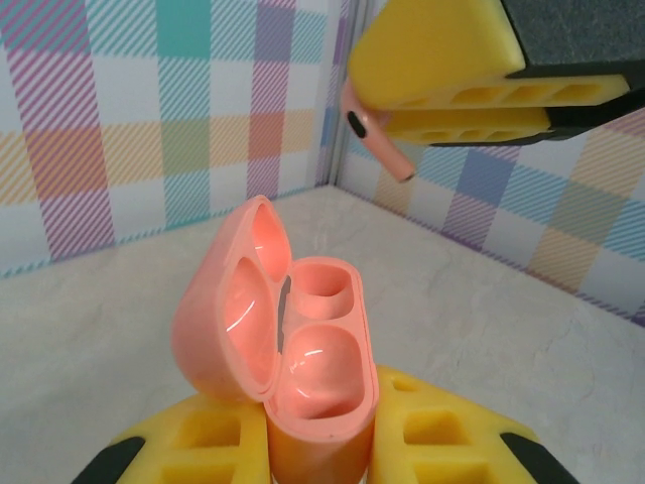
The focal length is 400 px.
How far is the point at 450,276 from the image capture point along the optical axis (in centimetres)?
63.9

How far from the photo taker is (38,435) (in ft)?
1.05

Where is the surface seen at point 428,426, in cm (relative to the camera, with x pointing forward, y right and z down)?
(6.7, 1.9, 3.1)

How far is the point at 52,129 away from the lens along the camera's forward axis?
19.06 inches

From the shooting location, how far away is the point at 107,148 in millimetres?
544

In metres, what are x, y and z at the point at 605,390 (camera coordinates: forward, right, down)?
(0.462, 0.340, 0.174)

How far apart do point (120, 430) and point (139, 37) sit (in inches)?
18.62

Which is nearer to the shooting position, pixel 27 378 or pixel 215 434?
pixel 215 434

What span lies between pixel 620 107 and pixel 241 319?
12.6 centimetres

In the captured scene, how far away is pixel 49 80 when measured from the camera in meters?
0.46

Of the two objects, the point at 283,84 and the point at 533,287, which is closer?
the point at 533,287

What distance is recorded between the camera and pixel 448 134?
0.13 m

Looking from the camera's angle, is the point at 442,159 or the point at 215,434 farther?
the point at 442,159

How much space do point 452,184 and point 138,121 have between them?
57.4 centimetres

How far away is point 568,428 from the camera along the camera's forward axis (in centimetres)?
40.6

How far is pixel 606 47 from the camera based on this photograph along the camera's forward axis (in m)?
0.08

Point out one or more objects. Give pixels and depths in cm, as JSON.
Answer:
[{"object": "open salmon-pink charging case", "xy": [320, 355], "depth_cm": 8.2}, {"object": "pink earbud", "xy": [375, 134], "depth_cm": 10.3}]

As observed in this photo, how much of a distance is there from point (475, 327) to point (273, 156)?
1.629 ft
